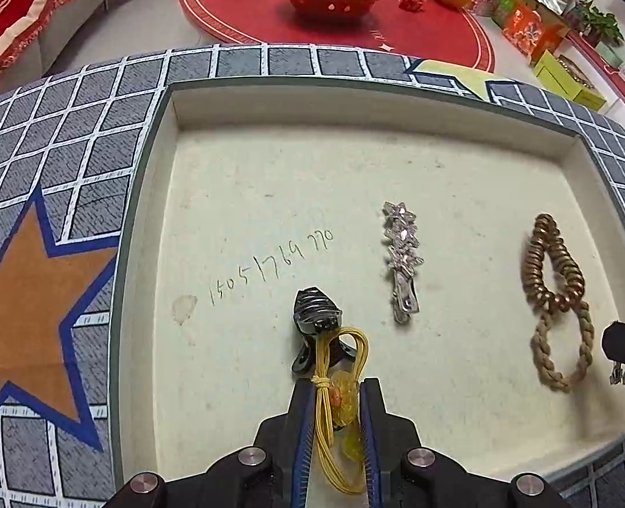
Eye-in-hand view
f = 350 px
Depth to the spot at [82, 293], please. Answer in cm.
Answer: Estimated at 14.4cm.
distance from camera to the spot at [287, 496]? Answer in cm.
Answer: Looks like 6.4cm.
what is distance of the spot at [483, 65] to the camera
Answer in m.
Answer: 0.521m from the camera.
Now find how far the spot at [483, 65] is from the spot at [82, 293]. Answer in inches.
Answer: Close to 26.3in.
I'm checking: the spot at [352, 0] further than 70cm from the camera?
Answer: No
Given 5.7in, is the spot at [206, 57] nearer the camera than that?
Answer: No
